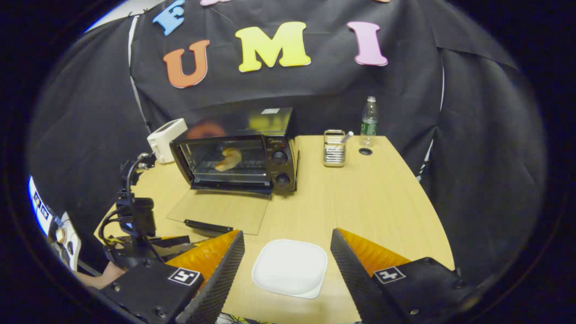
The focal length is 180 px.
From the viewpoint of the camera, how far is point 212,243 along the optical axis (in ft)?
0.365

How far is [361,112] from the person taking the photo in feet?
2.645

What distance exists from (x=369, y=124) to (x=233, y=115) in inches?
20.44

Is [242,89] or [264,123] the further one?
[242,89]

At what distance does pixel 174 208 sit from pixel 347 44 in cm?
103.5

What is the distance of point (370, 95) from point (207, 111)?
86.3 cm

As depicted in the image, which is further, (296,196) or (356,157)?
(356,157)

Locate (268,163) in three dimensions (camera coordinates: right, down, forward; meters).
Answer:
(-0.047, 0.005, 0.434)

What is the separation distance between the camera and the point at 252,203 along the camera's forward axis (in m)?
0.458

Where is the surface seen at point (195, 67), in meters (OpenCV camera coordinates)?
(-0.488, -0.575, 0.708)

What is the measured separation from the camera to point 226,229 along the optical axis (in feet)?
1.089

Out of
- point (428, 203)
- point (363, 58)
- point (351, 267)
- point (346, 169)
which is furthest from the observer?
point (363, 58)

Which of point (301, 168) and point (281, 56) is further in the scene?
point (281, 56)

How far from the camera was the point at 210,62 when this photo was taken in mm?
707

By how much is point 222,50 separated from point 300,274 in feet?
3.414

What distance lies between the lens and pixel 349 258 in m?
0.093

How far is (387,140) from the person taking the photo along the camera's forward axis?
2.325 feet

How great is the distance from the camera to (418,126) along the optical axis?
789 millimetres

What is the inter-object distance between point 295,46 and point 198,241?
93.5cm

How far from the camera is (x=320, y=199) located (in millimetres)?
450

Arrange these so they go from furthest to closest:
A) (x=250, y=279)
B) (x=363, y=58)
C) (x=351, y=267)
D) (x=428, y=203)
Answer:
(x=363, y=58) → (x=428, y=203) → (x=250, y=279) → (x=351, y=267)

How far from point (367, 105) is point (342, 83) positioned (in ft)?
0.729

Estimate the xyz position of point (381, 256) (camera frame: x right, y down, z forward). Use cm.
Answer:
(6.0, 6.8, 8.5)
